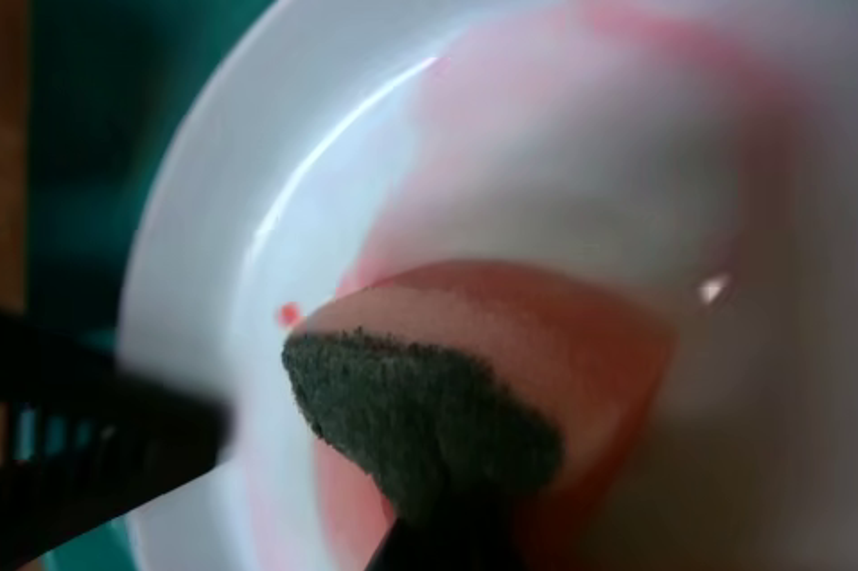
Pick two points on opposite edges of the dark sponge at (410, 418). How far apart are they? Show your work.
Actual size ≈ 2.6 cm
Opposite edges: (361, 468), (473, 356)
Size in the image = √((473 - 361)² + (468 - 356)²) = 158 px
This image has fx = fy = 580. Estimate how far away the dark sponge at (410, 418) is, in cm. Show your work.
Depth = focal length × actual size / size in the image = 580 × 2.6 / 158 = 9.5 cm
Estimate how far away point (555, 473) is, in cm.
9.4
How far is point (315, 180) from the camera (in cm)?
11.1
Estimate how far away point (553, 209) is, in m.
0.094
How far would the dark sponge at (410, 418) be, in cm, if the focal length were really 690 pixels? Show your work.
Depth = focal length × actual size / size in the image = 690 × 2.6 / 158 = 11.4 cm
